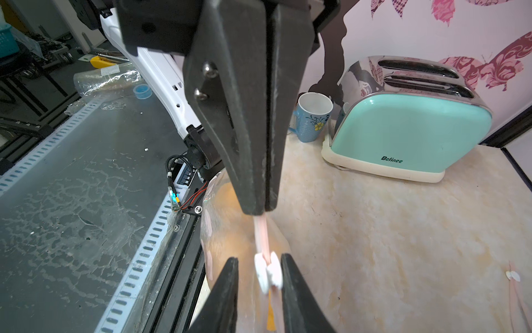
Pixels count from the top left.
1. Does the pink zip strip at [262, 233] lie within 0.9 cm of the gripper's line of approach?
No.
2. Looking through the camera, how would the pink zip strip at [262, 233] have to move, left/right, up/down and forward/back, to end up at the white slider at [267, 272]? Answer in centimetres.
Right 0.2 cm, down 1.5 cm, back 0.5 cm.
